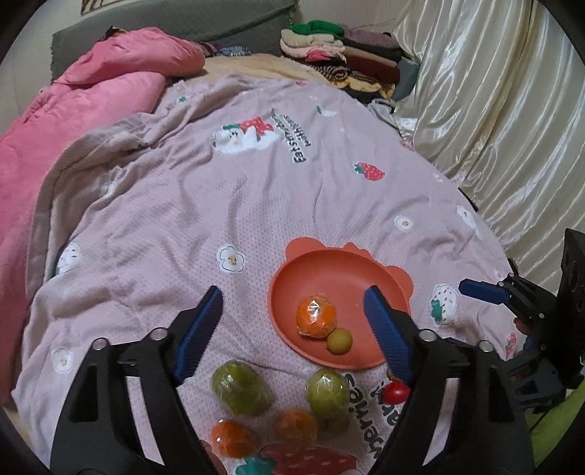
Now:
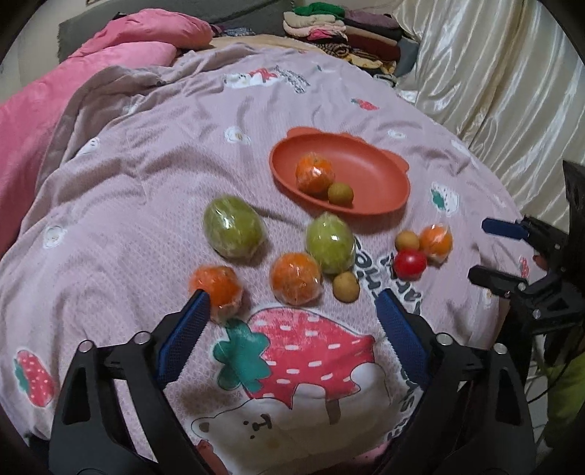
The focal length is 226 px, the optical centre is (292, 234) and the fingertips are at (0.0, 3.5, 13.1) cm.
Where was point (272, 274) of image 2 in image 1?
[277, 427]
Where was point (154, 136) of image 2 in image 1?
[138, 254]
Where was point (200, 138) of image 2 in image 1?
[190, 261]
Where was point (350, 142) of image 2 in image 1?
[353, 258]
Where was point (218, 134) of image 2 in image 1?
[209, 253]
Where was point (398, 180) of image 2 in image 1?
[400, 309]
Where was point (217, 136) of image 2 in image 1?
[208, 255]
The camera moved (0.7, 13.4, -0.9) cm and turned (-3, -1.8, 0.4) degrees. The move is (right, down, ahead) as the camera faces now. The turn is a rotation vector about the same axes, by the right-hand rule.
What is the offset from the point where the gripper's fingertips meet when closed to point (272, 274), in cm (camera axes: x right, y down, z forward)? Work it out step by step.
In image 1: (277, 427)
Lens distortion: too large to triangulate
Depth by eye: about 16.0 cm
Right of the camera = (x - centre x) * depth / focal length = (272 - 292) * 16.0 / 226 = -1.4 cm
Down from the camera = (y - centre y) * depth / focal length = (274 - 234) * 16.0 / 226 = 2.8 cm
From the fingertips = (right, down, depth) - fingertips = (-1.4, 2.8, 16.0) - (0.0, 3.5, 13.1) = (-1.4, -0.7, 2.9) cm
Would closing now pinch that exact spot? no
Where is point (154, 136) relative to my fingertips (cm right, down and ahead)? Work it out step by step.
In image 1: (138, 254)
Lens distortion: too large to triangulate
Depth by eye: about 22.1 cm
Right of the camera: about -17.0 cm
Down from the camera: about -12.1 cm
From the fingertips = (right, down, depth) - fingertips = (-17.0, -12.1, 22.1) - (0.0, 3.5, 13.1) = (-17.0, -15.6, 9.0) cm
Would closing now pinch that exact spot? no
